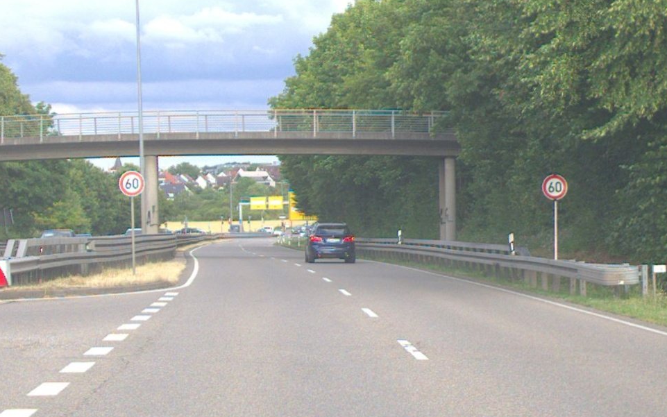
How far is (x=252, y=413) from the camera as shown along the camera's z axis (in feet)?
60.9

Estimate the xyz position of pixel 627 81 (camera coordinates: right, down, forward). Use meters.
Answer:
(6.03, -2.59, 49.05)

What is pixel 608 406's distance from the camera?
19.5m

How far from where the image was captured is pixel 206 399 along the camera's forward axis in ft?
65.7

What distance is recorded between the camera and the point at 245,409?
18918 millimetres

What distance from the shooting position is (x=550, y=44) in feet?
163

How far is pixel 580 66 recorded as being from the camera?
48.4m

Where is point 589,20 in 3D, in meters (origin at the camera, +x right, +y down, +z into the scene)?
(5.23, -3.82, 48.80)

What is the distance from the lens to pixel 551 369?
2438 cm

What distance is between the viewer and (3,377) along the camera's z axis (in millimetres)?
22602

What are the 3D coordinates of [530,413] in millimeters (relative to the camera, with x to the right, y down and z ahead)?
(1560, 1613, 18808)

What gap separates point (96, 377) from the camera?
22672 millimetres
